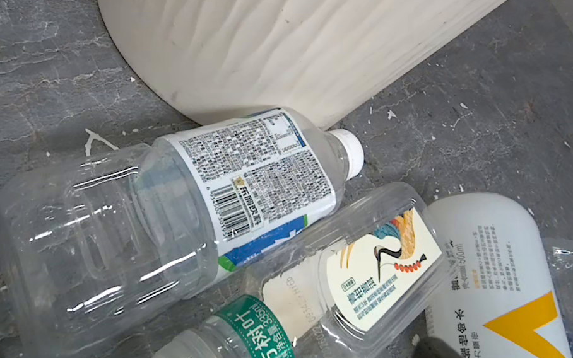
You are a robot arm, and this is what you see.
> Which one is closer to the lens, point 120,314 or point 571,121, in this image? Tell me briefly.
Point 120,314 is closer to the camera.
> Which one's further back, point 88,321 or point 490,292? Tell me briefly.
Point 490,292 lies farther out.
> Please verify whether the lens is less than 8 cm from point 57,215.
No
